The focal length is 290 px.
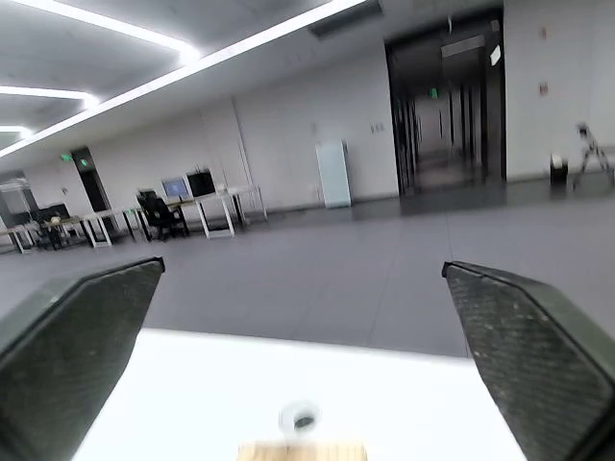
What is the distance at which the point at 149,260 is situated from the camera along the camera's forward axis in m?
0.09

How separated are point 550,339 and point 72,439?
0.336ft

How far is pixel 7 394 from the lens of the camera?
0.05m

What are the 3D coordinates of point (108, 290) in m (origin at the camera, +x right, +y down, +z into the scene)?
(-0.049, 0.011, 0.073)

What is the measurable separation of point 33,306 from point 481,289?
10.4 cm

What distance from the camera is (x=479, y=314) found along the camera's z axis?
80 mm

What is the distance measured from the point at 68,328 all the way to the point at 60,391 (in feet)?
0.04

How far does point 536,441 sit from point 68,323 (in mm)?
103

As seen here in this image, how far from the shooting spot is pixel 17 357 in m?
0.05

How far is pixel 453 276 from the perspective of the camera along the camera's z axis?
0.09m

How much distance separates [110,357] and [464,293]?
0.10m

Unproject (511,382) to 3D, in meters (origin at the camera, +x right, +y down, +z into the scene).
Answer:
(0.049, 0.032, 0.069)

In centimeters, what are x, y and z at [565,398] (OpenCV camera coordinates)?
(4.9, 2.9, 5.5)

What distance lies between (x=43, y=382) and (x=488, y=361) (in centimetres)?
10.1

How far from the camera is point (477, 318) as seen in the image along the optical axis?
8.1cm

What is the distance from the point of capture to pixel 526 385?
6.5 centimetres

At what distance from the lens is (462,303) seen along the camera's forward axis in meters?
0.09

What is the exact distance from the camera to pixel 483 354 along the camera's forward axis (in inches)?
3.11
